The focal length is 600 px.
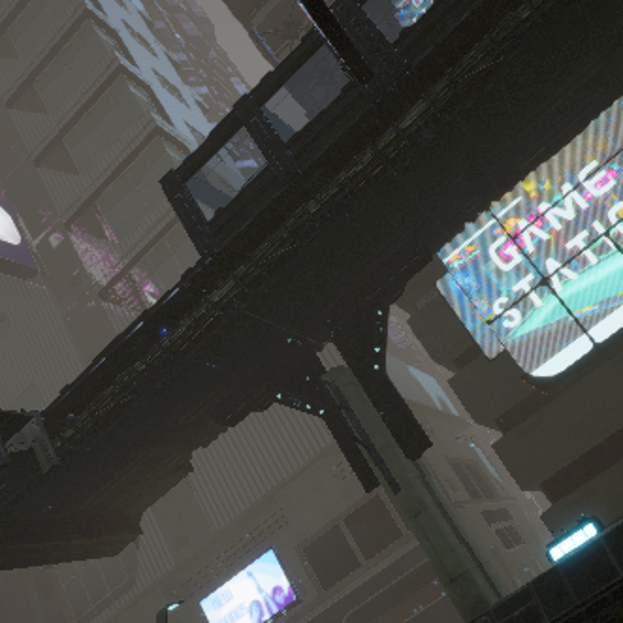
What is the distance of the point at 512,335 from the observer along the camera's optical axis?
21.0 metres

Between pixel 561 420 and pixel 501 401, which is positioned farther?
pixel 501 401

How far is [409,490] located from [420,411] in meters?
17.2

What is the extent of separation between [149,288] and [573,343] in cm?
2656

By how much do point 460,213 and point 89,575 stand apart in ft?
103

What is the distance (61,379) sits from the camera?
132 feet

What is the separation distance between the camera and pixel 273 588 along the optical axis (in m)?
28.4

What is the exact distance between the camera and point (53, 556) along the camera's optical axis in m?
20.0

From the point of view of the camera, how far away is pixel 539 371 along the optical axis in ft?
66.1

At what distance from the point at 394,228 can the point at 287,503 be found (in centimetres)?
1809

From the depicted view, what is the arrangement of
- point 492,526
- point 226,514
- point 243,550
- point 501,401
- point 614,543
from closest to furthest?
point 614,543 < point 501,401 < point 492,526 < point 226,514 < point 243,550

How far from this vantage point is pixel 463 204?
1666 cm

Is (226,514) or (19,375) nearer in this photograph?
(226,514)

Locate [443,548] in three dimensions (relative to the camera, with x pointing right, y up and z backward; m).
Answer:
(3.06, -5.54, -13.08)

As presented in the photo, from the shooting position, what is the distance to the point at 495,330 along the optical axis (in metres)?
21.4

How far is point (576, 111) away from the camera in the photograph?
1583 cm

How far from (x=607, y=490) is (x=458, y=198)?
1074cm

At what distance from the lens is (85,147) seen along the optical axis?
45012 mm

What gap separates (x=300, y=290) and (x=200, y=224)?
2.85 meters

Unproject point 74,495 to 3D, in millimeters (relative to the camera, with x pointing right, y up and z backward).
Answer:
(-6968, -5679, -18899)

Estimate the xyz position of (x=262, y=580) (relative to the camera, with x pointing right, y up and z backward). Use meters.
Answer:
(-2.38, -13.35, -28.80)

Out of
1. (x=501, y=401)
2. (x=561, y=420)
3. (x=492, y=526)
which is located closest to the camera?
(x=561, y=420)

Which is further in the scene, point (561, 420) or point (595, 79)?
point (561, 420)
